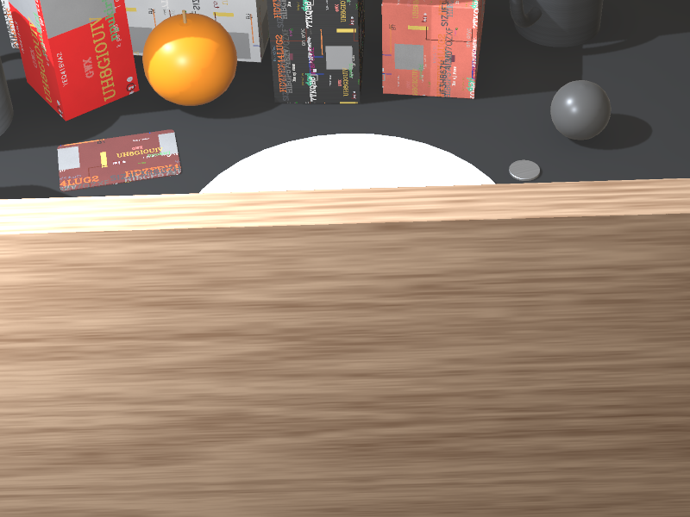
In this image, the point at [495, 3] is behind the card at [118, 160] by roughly six inches.
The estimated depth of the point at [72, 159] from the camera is thirty-eight inches.
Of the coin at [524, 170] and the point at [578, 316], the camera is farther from the coin at [524, 170].
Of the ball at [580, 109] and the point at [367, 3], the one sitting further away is the point at [367, 3].
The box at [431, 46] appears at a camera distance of thirty-eight inches.
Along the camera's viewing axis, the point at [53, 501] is twenty-three inches out.
